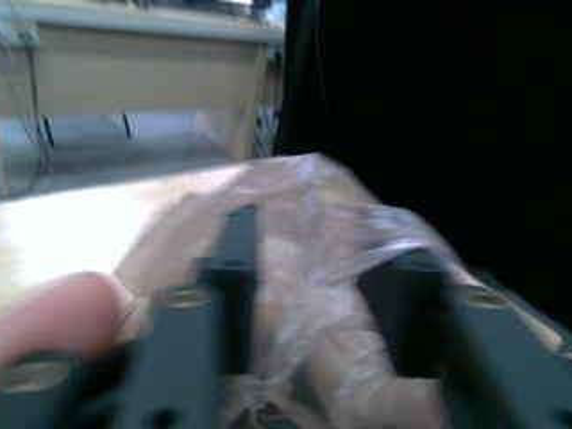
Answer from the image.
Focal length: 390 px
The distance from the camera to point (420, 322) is 3.4 in.
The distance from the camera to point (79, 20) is 52.9 in.
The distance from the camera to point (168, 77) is 66.0 in.
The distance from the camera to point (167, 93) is 67.4 in.
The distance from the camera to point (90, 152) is 78.1 in.
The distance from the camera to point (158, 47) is 62.3 in.
